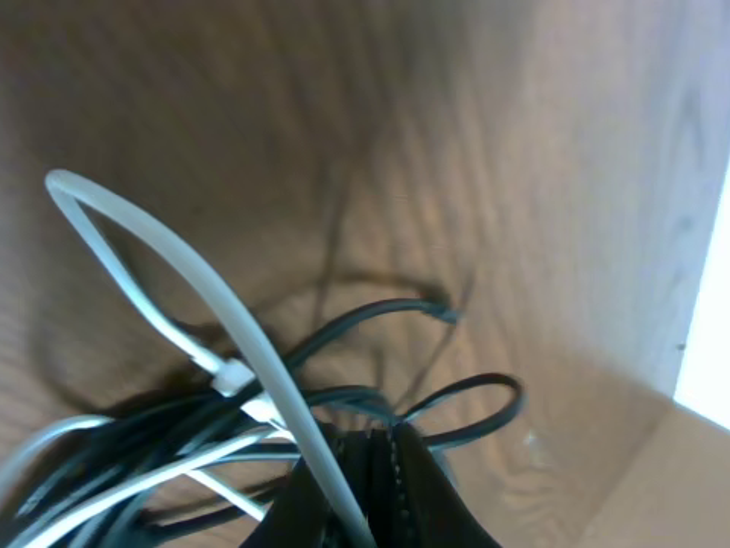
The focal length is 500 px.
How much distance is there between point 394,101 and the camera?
14.9 centimetres

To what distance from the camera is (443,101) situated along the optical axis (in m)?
0.162

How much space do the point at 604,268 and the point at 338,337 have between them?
8.96 inches

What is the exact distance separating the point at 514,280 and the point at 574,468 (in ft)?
1.283

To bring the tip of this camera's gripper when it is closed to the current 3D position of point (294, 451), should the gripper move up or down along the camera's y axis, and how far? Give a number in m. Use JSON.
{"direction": "down", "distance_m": 0.025}

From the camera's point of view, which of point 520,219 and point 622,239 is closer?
point 520,219

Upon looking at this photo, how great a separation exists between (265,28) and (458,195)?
9.9 centimetres

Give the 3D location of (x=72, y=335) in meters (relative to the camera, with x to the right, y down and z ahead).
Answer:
(-0.069, 0.015, 0.116)

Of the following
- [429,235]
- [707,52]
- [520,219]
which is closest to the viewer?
[429,235]

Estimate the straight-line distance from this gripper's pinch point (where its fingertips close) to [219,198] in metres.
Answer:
0.071

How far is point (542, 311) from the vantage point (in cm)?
29.2

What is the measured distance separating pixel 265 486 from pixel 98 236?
119mm

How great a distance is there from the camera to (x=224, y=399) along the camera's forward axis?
14.4cm

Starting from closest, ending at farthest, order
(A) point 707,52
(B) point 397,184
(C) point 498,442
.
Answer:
(B) point 397,184 → (A) point 707,52 → (C) point 498,442

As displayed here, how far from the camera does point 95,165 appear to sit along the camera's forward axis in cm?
10.3

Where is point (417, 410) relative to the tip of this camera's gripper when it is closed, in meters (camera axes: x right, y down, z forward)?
(0.027, 0.032, 0.143)

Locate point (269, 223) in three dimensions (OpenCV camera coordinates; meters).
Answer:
(-0.027, -0.014, 0.139)

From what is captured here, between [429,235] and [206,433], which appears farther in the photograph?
[429,235]

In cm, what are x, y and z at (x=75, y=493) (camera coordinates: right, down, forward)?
(-7.5, 5.7, 12.6)

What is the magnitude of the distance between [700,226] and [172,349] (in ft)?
1.571

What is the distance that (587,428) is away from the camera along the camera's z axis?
0.501 metres

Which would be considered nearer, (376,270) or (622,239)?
(376,270)

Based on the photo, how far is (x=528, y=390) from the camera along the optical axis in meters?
0.335

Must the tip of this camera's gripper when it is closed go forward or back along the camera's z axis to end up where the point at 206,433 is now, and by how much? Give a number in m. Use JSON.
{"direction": "forward", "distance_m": 0.045}

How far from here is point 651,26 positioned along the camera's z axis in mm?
229

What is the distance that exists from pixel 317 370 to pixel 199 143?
0.094 meters

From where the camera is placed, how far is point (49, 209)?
10.1 cm
